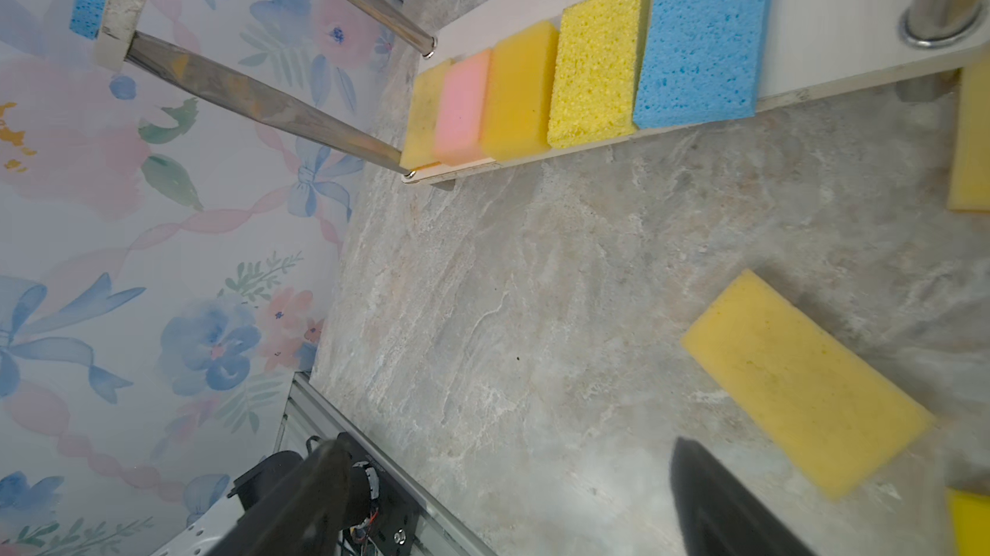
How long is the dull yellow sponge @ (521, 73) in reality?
115 mm.
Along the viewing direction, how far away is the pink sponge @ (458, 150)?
406 mm.
